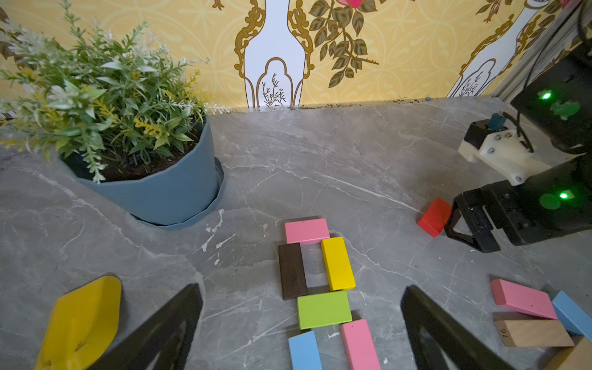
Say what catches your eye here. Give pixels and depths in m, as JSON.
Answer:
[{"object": "dark brown block", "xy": [292, 271], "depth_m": 0.256}, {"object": "yellow block", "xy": [337, 263], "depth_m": 0.265}, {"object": "green block", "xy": [323, 309], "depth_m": 0.235}, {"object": "top pink block", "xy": [307, 230], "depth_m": 0.287}]

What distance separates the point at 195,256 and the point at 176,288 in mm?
37

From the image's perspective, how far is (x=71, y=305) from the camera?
21.6 centimetres

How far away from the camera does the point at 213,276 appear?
0.846 feet

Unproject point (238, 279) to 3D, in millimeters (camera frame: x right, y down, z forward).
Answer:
(-74, 118, 258)

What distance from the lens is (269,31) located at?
14.82 inches

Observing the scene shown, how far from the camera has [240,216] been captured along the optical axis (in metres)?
0.306

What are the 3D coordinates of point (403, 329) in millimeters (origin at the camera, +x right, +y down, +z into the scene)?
(123, 166, 242)

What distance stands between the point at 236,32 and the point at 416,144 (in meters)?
0.403

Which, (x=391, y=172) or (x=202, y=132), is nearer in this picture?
(x=202, y=132)

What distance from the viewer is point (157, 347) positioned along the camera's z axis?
6.9 cm

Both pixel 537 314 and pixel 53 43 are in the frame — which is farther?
pixel 537 314

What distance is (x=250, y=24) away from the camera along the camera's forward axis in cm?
36.2

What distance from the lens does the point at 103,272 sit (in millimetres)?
249

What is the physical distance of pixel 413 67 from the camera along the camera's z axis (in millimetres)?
497

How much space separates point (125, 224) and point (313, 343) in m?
0.282

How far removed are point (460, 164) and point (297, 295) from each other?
39.8 cm

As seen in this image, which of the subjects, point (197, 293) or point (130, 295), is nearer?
point (197, 293)
